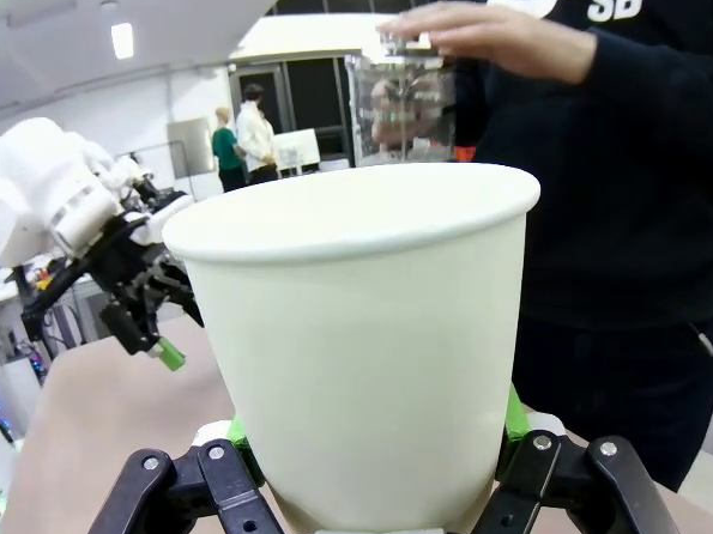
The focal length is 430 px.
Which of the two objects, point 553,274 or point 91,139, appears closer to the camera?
point 553,274

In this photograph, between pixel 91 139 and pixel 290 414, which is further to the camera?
pixel 91 139

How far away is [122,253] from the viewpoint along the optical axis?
0.423m

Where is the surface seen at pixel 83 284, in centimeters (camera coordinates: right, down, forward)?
(-128.3, 8.0, 177.4)

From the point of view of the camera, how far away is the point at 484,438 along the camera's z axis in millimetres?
87

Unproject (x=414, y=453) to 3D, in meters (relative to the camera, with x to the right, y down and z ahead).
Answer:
(0.011, 0.036, 0.078)

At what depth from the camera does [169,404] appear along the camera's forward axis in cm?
53.8

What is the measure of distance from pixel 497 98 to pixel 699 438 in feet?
1.565

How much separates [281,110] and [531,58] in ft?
20.820

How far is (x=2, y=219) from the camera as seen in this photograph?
37.0 centimetres

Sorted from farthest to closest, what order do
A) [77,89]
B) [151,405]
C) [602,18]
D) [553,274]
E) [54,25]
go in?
1. [77,89]
2. [54,25]
3. [151,405]
4. [553,274]
5. [602,18]

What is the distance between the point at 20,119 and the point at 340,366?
6.803 metres

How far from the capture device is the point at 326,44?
5.994 meters

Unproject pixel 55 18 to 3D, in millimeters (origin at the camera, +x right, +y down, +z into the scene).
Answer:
(-2340, -1931, 2396)

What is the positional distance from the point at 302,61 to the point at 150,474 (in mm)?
6816

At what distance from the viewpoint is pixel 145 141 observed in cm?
548.7

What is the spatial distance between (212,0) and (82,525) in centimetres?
417.1

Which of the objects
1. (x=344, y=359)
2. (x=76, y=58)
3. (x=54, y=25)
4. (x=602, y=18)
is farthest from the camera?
(x=76, y=58)

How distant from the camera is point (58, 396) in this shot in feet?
1.894

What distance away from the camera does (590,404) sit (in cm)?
43.3

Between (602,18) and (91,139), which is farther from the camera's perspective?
(91,139)

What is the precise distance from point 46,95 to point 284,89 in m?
3.528

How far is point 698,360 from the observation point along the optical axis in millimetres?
352
